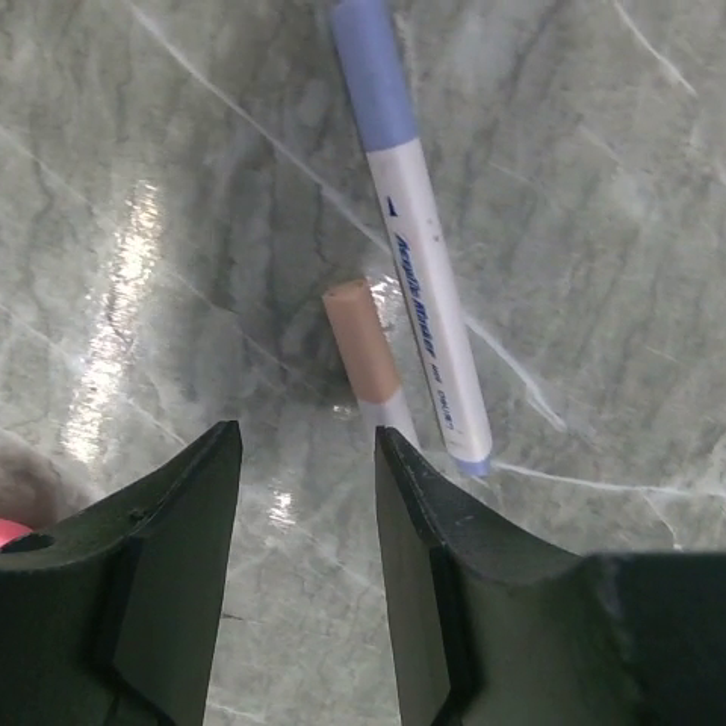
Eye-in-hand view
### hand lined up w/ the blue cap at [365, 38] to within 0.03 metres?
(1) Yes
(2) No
2

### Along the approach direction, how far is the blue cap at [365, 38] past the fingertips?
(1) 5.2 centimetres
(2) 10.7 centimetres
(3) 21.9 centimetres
1

